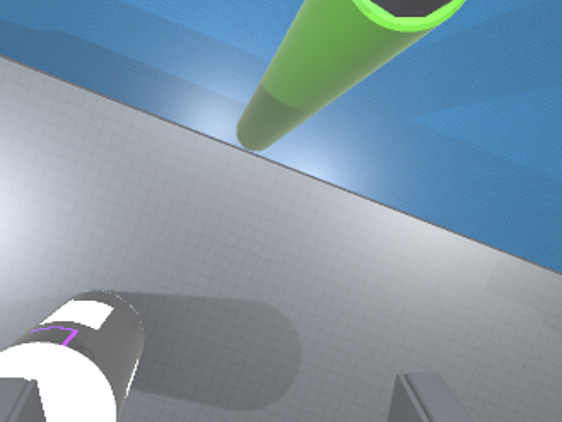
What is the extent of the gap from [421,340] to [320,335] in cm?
7.5

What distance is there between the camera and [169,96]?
0.996m

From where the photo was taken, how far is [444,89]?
1.111 metres

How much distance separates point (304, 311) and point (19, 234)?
0.205 metres

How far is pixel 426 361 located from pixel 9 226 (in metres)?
0.312

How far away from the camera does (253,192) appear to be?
317mm

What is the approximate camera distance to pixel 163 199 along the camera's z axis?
1.003 feet

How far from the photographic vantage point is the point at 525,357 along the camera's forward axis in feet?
1.176

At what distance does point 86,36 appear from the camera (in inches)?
37.82

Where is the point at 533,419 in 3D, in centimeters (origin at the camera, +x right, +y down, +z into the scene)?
(19.0, 15.9, 36.2)

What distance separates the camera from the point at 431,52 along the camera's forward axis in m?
1.103

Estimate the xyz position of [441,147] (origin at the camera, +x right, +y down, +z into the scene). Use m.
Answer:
(0.359, -0.140, 1.114)

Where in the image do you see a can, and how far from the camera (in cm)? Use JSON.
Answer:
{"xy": [74, 378], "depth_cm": 18.2}

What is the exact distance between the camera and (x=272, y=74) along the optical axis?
555mm
